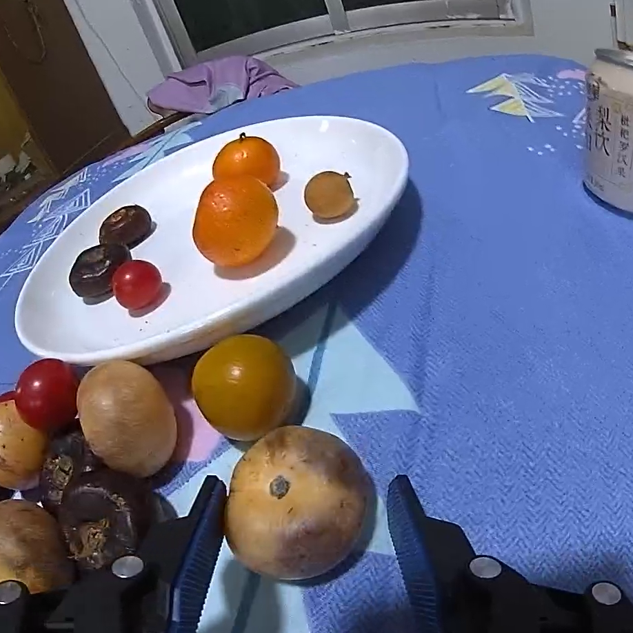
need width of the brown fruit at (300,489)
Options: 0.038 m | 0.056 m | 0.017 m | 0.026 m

0.038 m

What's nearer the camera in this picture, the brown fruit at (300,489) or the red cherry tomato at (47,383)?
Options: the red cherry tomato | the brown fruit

the brown fruit

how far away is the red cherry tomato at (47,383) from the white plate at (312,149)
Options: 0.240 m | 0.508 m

0.240 m

